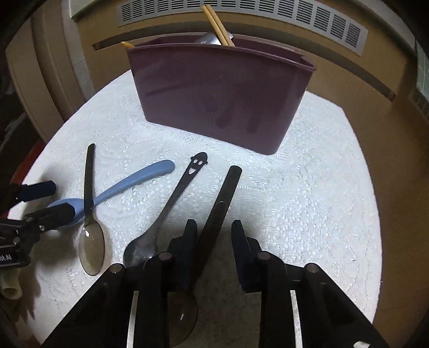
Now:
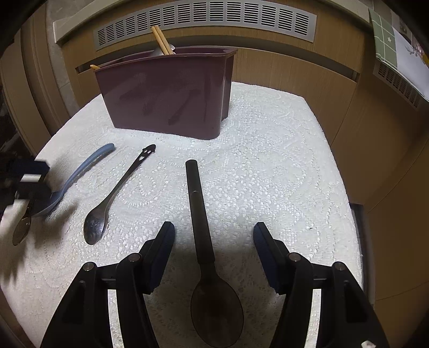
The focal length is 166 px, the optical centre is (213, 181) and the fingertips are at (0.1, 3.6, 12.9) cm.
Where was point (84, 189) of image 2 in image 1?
[116, 204]
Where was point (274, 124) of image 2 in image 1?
[325, 142]
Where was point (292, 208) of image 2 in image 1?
[342, 240]
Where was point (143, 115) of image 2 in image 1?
[188, 113]
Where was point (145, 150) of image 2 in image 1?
[195, 159]
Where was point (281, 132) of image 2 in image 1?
[333, 154]
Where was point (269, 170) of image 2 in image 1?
[327, 199]
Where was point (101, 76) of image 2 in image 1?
[136, 57]
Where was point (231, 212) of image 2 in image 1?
[297, 246]
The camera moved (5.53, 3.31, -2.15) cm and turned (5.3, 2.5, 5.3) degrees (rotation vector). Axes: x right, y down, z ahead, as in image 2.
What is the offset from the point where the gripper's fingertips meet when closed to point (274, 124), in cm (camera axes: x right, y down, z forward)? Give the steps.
Match in image 1: (325, 142)
Lens distortion: too large to triangulate
Estimated depth ≈ 22.5 cm
Right of the camera ≈ 9.1 cm
Down from the camera ≈ -8.5 cm
Offset = (right, down, depth) - fingertips = (9.1, -8.5, 22.5) - (0.1, 3.6, 12.9) = (9.0, -12.1, 9.6) cm
Is that point where the fingertips would close? no
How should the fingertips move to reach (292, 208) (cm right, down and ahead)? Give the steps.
Match in image 1: (342, 240)
Lens distortion: too large to triangulate
Estimated depth ≈ 13.9 cm
Right of the camera ≈ 7.2 cm
Down from the camera ≈ 2.5 cm
Offset = (right, down, depth) - fingertips = (7.2, 2.5, 13.9) - (0.1, 3.6, 12.9) = (7.1, -1.1, 1.0) cm
Is that point where the fingertips would close? no
